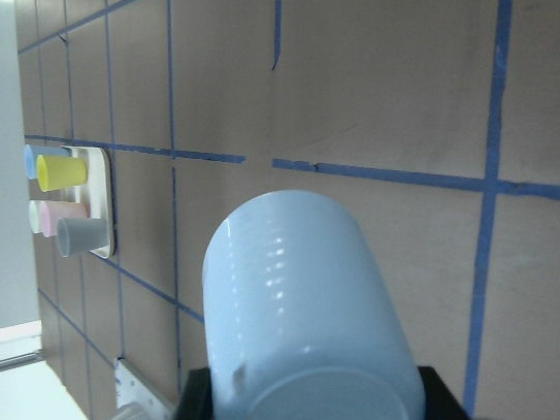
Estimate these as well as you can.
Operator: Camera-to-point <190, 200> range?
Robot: 69.2 cm.
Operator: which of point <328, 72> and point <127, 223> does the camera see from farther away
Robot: Point <127, 223>.
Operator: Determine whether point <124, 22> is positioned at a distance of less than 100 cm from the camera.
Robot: Yes.
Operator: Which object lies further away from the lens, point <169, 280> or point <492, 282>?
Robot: Point <169, 280>.
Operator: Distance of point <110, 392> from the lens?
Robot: 105.3 cm.
